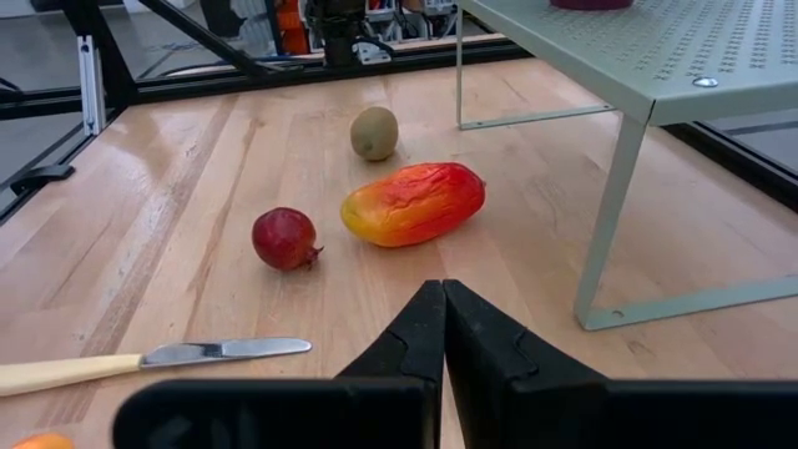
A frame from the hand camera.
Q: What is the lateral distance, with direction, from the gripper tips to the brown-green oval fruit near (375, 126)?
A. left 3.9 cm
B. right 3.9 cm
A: A. left 3.9 cm
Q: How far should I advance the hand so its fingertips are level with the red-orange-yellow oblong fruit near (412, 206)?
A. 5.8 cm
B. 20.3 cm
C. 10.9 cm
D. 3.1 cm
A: B. 20.3 cm
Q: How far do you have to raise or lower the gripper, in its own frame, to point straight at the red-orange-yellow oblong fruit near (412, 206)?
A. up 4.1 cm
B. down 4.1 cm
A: B. down 4.1 cm
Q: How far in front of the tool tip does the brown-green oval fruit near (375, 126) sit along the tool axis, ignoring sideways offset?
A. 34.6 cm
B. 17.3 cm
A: A. 34.6 cm
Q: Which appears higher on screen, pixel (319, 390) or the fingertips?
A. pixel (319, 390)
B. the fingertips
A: B. the fingertips
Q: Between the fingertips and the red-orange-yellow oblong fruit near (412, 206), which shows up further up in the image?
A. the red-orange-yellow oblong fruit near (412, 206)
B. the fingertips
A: A. the red-orange-yellow oblong fruit near (412, 206)
